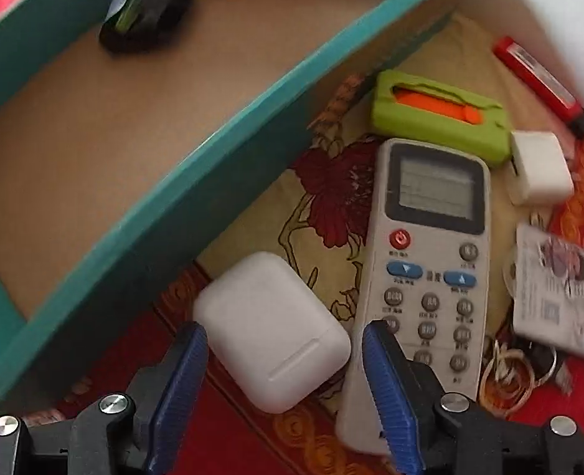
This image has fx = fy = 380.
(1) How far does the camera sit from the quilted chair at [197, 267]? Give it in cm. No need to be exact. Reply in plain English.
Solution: There isn't a quilted chair in this view.
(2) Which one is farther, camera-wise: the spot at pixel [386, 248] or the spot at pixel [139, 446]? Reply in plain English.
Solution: The spot at pixel [386, 248] is more distant.
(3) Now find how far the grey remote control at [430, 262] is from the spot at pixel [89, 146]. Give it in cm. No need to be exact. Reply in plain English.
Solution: roughly 17 centimeters
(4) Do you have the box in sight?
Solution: Yes.
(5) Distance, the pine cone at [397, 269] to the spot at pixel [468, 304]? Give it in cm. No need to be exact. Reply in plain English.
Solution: No pine cone in view, so I can't say.
